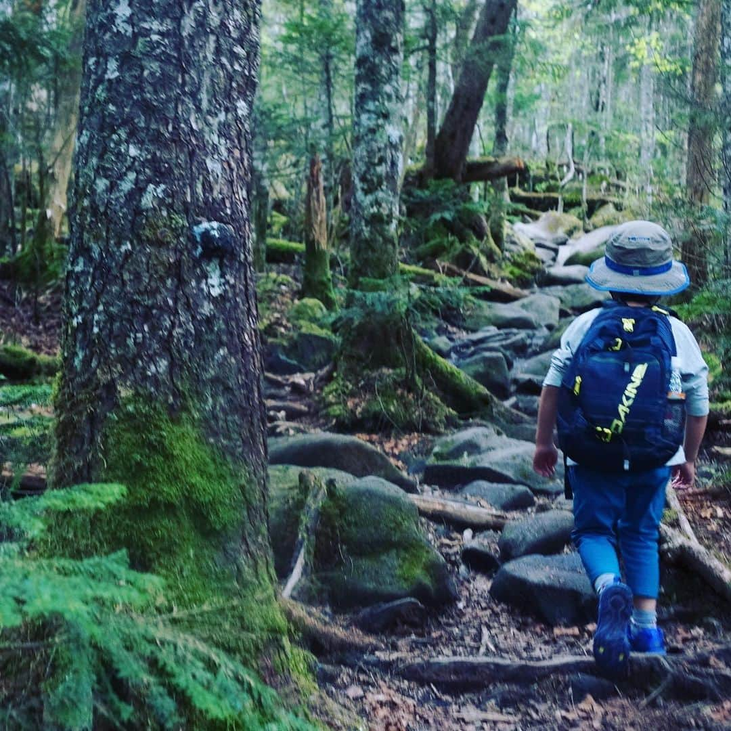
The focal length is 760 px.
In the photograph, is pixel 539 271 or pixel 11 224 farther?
pixel 539 271

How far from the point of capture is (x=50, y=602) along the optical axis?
4.91 feet

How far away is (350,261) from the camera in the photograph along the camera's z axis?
906 centimetres

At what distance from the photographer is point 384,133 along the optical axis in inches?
355

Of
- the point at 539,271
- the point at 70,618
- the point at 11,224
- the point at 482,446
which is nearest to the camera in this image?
the point at 70,618

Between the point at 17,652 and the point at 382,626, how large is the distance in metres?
2.41

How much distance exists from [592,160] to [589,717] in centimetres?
3629

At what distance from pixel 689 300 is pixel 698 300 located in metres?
4.84

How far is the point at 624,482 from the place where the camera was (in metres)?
3.72

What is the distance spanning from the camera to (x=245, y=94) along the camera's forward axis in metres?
3.31

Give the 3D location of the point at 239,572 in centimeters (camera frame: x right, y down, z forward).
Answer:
(-49, 81, 297)

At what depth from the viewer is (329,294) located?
1381 centimetres

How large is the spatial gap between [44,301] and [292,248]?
6.20m

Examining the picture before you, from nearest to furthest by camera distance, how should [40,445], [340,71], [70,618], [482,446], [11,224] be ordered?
[70,618], [40,445], [482,446], [11,224], [340,71]

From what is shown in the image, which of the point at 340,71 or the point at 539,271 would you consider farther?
the point at 539,271

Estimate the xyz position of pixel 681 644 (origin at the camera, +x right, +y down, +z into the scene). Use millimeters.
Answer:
(1646, 1449, 3963)

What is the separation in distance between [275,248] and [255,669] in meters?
15.1

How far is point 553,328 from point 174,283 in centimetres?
1266

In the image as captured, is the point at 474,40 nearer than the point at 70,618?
No

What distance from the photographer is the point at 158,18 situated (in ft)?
10.1

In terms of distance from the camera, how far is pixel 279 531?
4.57 meters

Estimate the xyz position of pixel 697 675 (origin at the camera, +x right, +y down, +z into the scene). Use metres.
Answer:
(1.44, 1.34, 3.30)

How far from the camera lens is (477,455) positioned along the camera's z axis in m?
7.31
